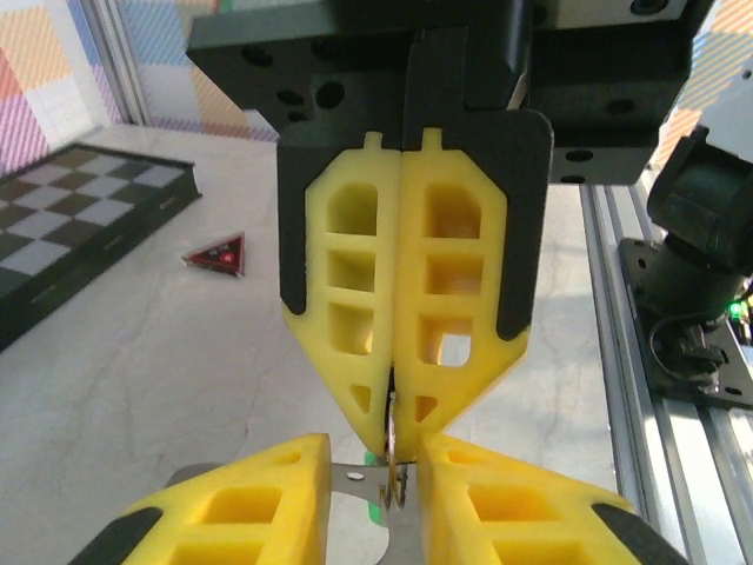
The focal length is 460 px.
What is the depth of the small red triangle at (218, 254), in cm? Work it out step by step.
Actual size ≈ 5.6 cm
Edge pixels: (186, 254), (244, 254)
Apparent size = 244 − 186 = 58 px
Distance = focal length × actual size / apparent size = 460 × 5.6 / 58 = 44.4 cm
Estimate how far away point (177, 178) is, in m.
0.504
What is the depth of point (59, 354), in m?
0.359
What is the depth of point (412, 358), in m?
0.091
